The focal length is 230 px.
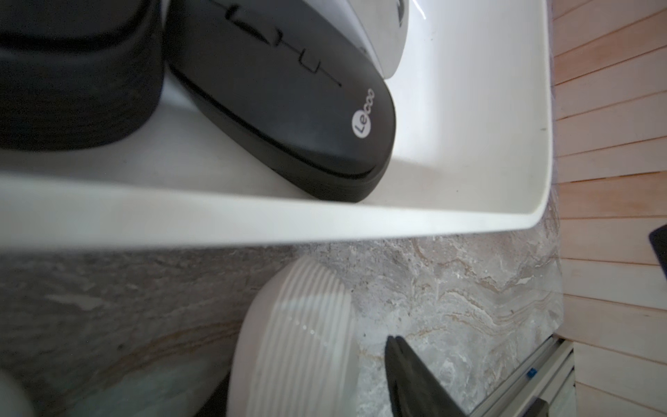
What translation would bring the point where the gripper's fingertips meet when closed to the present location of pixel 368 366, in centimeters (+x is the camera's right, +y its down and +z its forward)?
(2.2, 2.9, 3.5)

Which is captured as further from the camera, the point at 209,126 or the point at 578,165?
the point at 578,165

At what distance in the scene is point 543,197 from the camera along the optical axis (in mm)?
113

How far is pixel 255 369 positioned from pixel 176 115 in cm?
7.9

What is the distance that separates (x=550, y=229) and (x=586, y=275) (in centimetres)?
15.7

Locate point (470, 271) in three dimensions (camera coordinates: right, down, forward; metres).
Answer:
(0.126, 0.048, 0.206)

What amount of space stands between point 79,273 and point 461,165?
0.583 feet

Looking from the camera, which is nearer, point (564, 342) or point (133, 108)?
point (133, 108)

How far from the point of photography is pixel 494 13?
0.433 feet

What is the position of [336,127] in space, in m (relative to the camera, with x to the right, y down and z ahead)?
(0.003, -0.028, 0.082)

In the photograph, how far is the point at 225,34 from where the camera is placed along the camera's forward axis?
0.223ft

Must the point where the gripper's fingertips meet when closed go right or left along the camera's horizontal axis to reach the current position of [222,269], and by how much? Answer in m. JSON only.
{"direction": "left", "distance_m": 0.039}

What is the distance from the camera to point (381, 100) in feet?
0.312

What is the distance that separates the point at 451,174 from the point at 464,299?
4.43 inches

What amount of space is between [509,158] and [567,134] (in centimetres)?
50.6

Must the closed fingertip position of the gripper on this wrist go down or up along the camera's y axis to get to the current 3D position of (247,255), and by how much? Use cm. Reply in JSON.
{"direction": "up", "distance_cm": 3.5}

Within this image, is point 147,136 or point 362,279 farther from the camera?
point 362,279

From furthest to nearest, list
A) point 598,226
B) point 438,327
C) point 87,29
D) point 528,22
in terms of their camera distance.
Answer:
1. point 598,226
2. point 438,327
3. point 528,22
4. point 87,29

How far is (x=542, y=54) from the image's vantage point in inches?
4.76

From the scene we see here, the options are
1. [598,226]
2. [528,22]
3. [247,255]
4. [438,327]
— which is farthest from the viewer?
[598,226]

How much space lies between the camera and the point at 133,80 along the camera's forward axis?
0.057 meters

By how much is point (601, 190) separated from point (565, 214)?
6.2 centimetres

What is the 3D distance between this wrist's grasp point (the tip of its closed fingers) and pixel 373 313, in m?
0.047

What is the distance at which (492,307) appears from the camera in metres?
0.233

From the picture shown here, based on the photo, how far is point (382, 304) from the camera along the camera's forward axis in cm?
13.8

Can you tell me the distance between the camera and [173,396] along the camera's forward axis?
0.078m

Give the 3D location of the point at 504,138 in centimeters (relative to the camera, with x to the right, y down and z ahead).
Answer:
(9.8, -3.9, 13.0)
